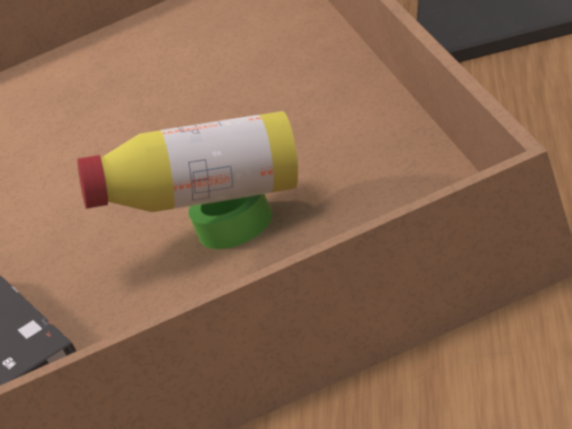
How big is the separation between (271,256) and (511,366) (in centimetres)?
20.0

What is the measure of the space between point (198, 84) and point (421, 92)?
8.79 inches

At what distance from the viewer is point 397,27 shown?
946 mm

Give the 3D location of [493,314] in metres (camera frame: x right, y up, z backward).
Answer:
(0.106, -0.051, -0.779)

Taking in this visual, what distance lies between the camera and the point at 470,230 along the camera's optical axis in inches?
29.76

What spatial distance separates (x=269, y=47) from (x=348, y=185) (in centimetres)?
23.9

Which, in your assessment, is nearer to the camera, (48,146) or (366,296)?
(366,296)

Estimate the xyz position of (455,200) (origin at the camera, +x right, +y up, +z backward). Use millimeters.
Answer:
(83, 7, -746)

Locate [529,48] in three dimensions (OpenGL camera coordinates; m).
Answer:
(0.161, 0.109, -1.005)

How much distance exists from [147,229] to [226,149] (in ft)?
0.36

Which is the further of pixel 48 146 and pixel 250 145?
pixel 48 146

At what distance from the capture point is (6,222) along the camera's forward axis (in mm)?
1045

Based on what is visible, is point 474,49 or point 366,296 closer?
point 366,296

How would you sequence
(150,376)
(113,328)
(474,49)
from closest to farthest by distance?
(150,376), (113,328), (474,49)

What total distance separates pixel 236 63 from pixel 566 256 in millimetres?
421

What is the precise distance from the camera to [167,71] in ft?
3.83

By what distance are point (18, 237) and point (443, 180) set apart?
11.82 inches

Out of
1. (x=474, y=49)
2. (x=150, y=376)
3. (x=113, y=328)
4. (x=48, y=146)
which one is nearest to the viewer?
(x=150, y=376)

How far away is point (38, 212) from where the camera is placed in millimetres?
1041

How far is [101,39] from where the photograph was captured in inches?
49.81

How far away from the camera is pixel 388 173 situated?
3.038 ft

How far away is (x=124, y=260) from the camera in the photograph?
946 mm

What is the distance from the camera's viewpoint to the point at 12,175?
1.10m
